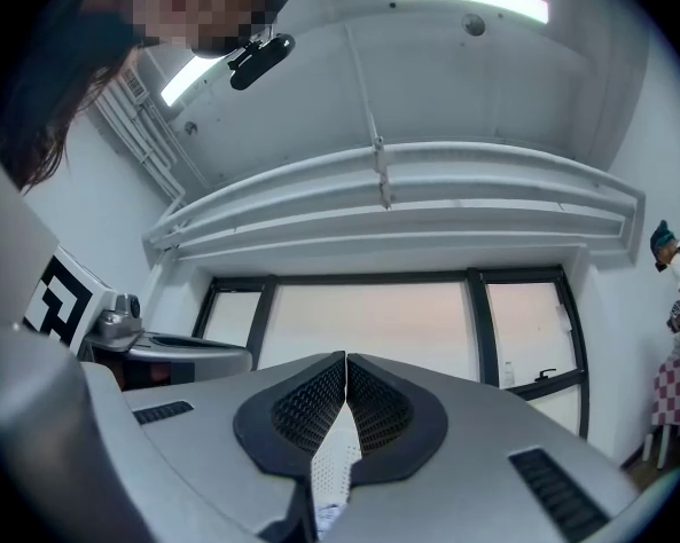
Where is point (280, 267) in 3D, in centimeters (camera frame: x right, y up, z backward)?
(-50.4, 3.2, -142.3)

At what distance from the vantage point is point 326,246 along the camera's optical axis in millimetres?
1218

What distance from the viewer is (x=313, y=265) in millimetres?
1313

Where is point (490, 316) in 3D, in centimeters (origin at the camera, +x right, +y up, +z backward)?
(98.2, -30.6, -89.6)

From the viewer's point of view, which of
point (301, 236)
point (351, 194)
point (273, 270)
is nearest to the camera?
point (351, 194)

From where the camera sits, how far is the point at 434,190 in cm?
83.1

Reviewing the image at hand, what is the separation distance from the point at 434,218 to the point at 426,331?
30.32 inches

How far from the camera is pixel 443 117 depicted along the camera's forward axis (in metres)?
1.25

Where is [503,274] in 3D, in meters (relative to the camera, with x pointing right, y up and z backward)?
(1.225, -0.030, -0.993)

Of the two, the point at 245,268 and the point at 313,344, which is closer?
the point at 313,344

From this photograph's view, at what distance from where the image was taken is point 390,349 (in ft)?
3.50

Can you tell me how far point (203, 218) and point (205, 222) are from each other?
0.595ft

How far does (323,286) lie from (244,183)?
960 mm

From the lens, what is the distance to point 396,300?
48.13 inches

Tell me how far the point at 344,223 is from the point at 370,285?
1.689 feet

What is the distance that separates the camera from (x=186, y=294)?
58.11 inches

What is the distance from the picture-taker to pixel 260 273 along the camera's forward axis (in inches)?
61.90

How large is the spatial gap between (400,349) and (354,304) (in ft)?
1.52

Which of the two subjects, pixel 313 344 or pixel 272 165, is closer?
pixel 313 344

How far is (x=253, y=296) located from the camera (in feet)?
5.13

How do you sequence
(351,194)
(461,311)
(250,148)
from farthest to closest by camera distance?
(250,148) > (461,311) > (351,194)

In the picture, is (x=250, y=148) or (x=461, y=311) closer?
(x=461, y=311)

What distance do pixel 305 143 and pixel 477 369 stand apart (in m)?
2.66
